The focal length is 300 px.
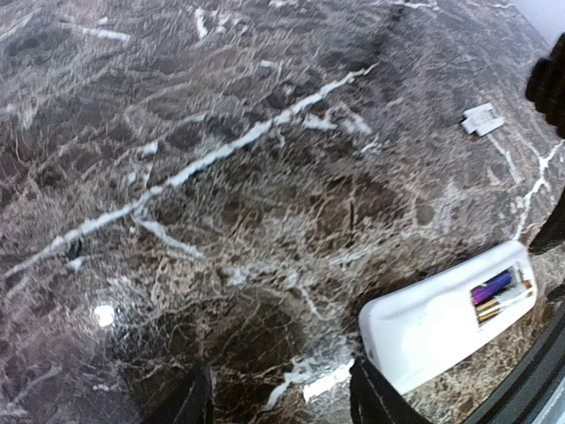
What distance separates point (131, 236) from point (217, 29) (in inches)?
6.17

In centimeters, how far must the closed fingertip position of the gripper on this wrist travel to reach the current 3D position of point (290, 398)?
4.3

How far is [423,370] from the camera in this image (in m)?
0.116

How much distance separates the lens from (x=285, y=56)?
189 millimetres

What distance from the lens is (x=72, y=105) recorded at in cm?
15.1

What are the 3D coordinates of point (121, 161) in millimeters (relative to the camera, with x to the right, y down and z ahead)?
(-82, -28, 145)

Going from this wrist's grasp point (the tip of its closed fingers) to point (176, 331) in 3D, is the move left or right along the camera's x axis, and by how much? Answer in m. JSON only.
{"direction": "left", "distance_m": 0.047}

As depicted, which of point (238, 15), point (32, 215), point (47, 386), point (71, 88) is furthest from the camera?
point (238, 15)

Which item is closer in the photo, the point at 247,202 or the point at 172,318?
the point at 172,318

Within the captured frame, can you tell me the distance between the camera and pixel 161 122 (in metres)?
0.157

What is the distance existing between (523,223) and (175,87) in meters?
0.268

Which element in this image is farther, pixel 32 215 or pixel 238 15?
pixel 238 15

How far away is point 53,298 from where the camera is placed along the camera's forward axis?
116 mm

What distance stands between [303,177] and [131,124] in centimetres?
10.1

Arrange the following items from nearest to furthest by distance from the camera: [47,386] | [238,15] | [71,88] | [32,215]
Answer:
[47,386], [32,215], [71,88], [238,15]

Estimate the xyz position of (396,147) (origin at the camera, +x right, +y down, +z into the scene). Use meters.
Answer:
(0.077, -0.042, 0.179)

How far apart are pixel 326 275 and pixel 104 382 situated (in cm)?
11.9

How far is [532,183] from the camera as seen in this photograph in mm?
200

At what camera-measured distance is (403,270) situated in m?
0.152

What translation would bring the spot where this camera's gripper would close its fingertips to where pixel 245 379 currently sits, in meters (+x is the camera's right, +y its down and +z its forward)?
(-0.016, 0.020, 0.029)

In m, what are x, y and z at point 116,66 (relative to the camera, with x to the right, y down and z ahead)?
(-0.105, -0.097, 0.166)

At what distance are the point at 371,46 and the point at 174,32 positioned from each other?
15.3cm

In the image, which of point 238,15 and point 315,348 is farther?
point 238,15

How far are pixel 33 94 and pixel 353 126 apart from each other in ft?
0.712

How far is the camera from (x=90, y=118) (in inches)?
5.93

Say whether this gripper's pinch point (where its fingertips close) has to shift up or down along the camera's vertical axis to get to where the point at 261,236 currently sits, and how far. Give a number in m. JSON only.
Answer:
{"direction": "up", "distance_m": 0.043}

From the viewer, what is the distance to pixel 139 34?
17.9 cm
